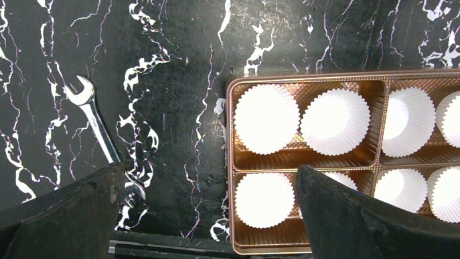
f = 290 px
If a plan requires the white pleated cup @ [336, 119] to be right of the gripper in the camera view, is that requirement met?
yes
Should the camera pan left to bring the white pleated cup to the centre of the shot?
no
